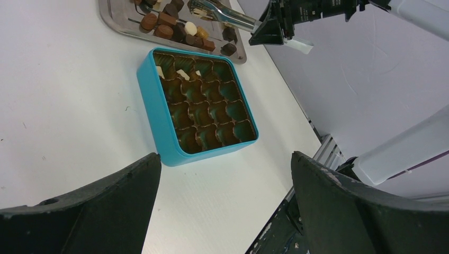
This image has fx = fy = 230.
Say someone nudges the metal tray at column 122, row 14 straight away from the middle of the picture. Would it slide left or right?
left

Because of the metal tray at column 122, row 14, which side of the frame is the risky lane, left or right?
left

